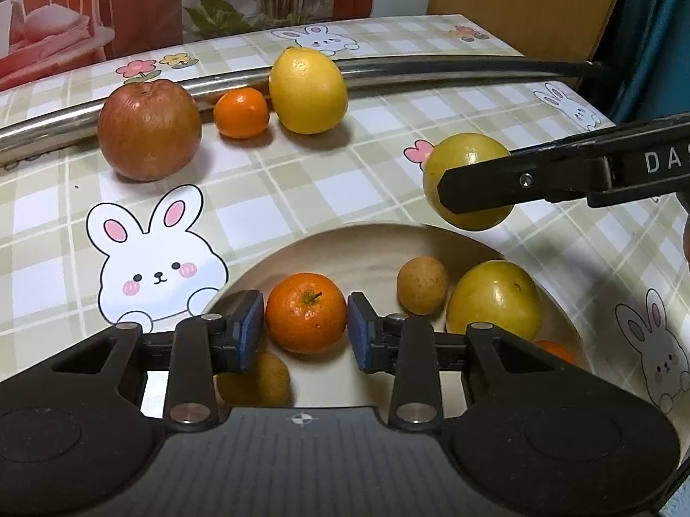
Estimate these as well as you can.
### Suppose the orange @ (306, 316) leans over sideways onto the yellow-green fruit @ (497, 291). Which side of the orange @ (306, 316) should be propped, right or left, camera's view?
Right

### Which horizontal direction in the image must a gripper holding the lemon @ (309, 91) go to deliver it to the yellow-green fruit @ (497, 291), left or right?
Right

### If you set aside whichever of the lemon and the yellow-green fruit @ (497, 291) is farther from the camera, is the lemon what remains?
No

